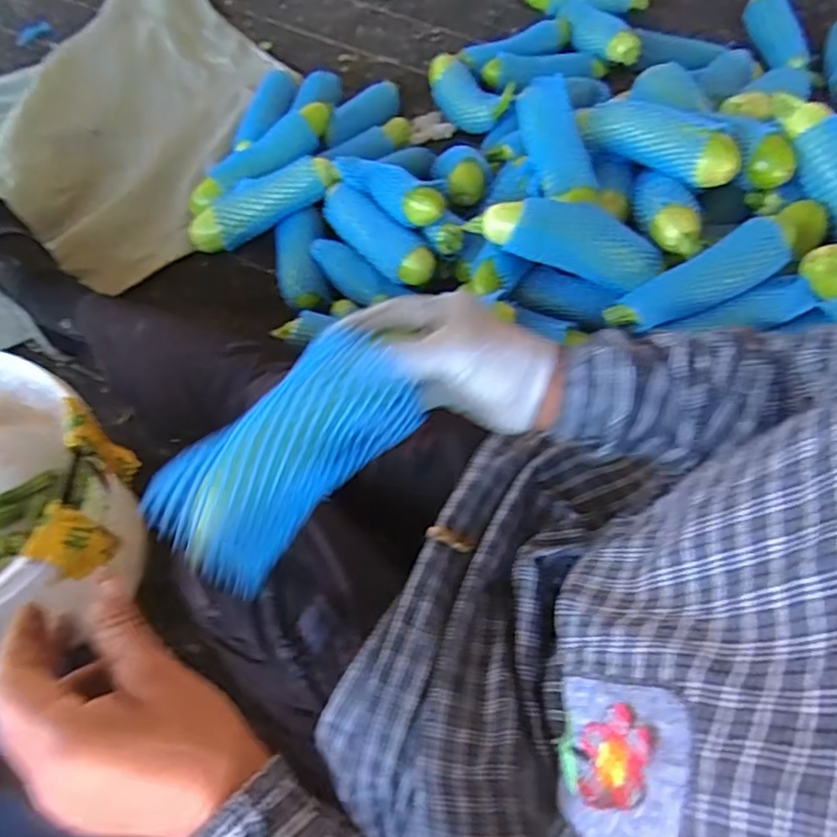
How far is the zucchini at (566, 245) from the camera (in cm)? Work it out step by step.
Opposite edges: (489, 207), (663, 270)
Actual span ≈ 22.1 cm
Apparent span = √((663 − 489)² + (270 − 207)²) = 185 px
Focal length ≈ 630 px
Depth = focal length × actual span ÷ apparent span = 630 × 22.1 ÷ 185 = 75.3 cm
